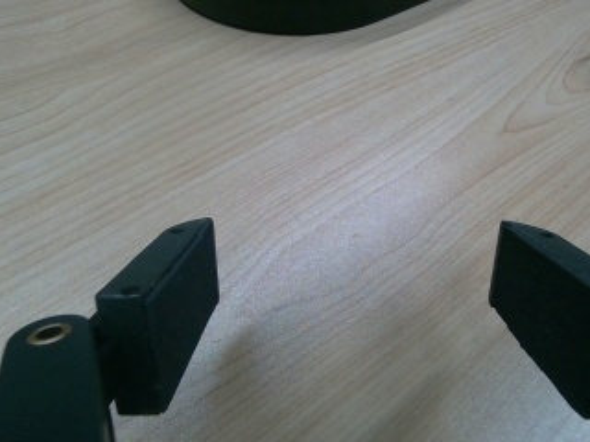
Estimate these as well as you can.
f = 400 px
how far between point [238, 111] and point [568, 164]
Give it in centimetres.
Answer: Roughly 13.4 cm.
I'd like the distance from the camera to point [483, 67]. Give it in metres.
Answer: Depth: 0.185 m.
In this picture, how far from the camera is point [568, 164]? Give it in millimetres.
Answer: About 150 mm.
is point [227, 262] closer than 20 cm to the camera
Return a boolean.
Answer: True
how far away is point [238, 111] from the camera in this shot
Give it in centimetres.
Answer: 16.8 cm from the camera.
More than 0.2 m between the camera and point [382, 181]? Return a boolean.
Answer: False
